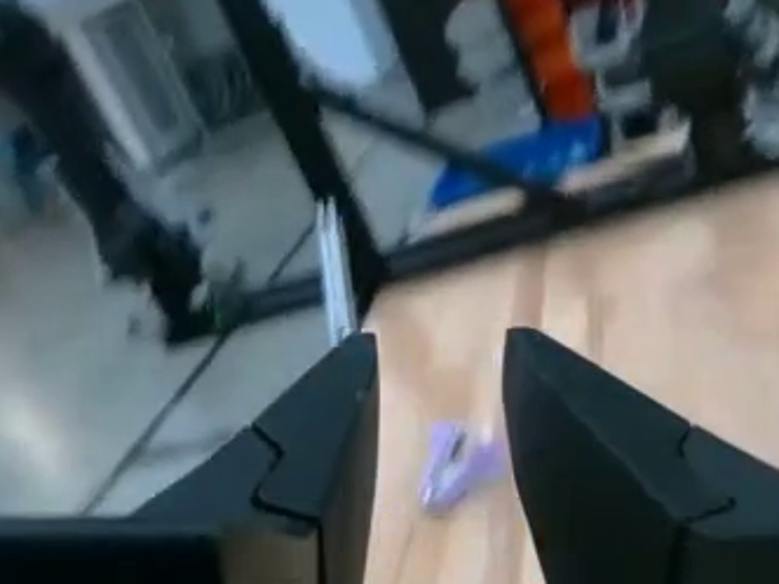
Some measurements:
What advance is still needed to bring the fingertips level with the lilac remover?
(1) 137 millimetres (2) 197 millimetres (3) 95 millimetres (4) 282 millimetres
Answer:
(4)
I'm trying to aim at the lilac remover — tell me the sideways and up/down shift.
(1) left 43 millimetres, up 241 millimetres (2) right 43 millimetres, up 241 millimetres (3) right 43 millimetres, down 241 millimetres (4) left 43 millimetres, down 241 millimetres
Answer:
(3)
